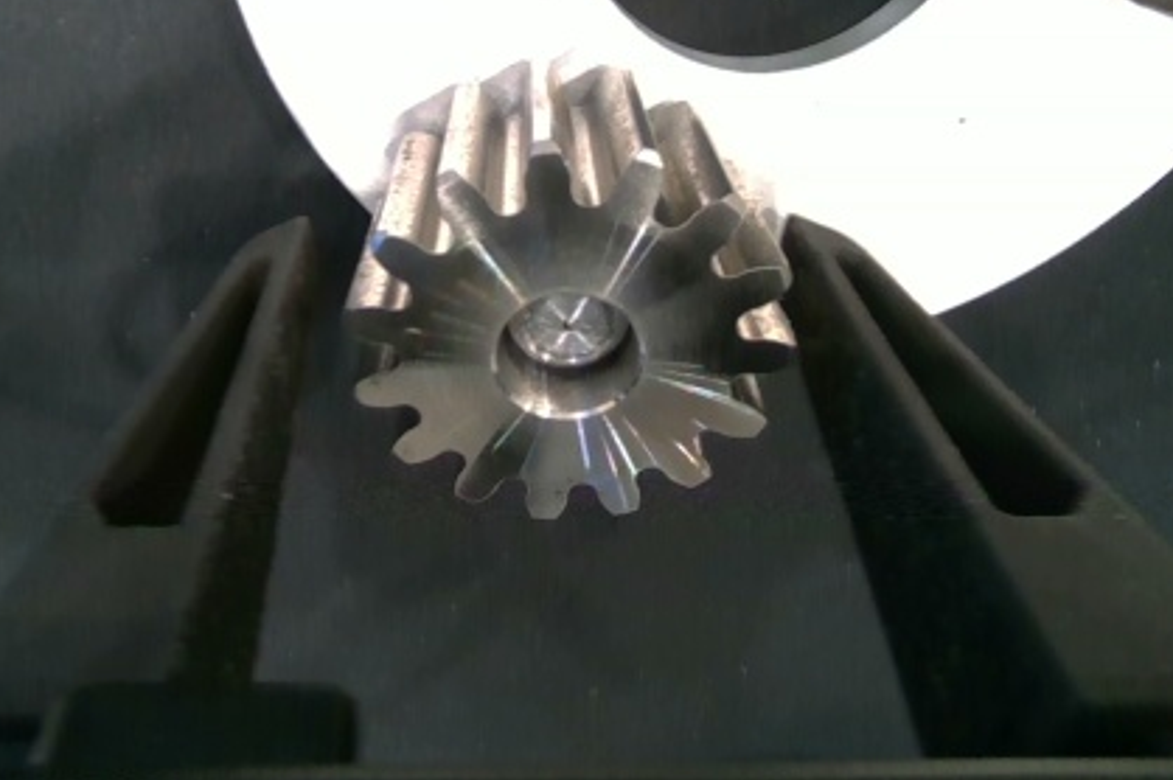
If a robot asked for the leftmost of the gear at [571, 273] and the white disc picked the gear, did it make a mistake?
[A] yes
[B] no
Answer: [B]
If the white disc were spun around to face directly toward the gear, which side of the picture would it be facing, right or left?
[A] left
[B] right
Answer: [A]
If a horizontal line swept down the image from its top edge, which would it touch first, the white disc or the gear?
[A] the white disc
[B] the gear
Answer: [A]
